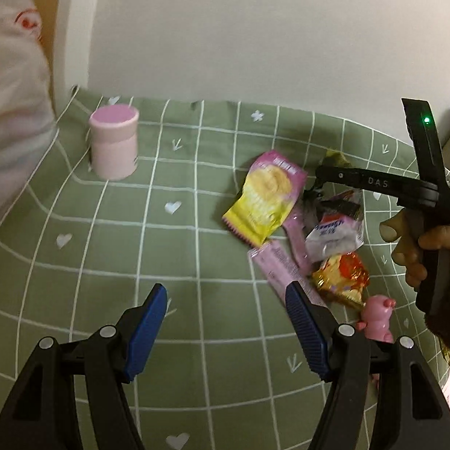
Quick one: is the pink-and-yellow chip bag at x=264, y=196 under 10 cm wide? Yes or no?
yes
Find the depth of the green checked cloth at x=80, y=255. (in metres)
I'd estimate 0.157 m.
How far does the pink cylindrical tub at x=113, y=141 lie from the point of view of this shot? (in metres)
Depth: 0.180 m.
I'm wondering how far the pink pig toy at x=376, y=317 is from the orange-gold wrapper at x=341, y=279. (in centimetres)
I'd say 5.6 cm.
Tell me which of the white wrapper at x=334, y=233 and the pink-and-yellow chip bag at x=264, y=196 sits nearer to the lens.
The white wrapper sits closer.
